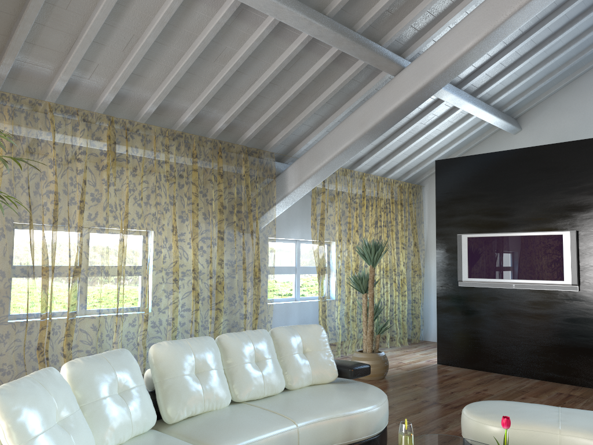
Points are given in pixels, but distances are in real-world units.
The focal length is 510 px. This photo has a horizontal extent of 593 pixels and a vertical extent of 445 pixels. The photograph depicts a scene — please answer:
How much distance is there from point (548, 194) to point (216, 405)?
4.47 metres

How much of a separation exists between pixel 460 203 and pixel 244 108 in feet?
9.72

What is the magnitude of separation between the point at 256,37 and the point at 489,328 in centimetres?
419

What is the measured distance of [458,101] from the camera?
6217 mm

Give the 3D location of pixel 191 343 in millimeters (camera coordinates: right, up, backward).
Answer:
(-616, -711, -3025)

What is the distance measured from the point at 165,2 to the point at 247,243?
7.35m

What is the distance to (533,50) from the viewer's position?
6.20 metres

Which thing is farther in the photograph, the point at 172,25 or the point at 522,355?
the point at 522,355

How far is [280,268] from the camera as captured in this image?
7556 millimetres

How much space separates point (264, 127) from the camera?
5.86 m

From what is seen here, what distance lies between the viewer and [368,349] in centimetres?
566

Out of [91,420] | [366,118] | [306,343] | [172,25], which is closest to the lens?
[91,420]

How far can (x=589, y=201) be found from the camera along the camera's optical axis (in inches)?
213

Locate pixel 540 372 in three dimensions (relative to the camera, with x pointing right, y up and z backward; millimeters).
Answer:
(2674, -1644, -5638)

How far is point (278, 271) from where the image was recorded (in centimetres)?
753

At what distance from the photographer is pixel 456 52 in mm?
4827

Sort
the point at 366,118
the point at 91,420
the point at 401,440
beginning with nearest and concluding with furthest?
1. the point at 91,420
2. the point at 401,440
3. the point at 366,118

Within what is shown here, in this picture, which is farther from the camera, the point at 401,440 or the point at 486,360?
the point at 486,360

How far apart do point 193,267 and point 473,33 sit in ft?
30.8

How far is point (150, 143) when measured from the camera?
10056 mm

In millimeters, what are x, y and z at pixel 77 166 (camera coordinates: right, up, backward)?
(-3555, 906, -8330)

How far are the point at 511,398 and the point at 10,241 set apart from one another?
822 cm

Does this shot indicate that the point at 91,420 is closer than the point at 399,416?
Yes
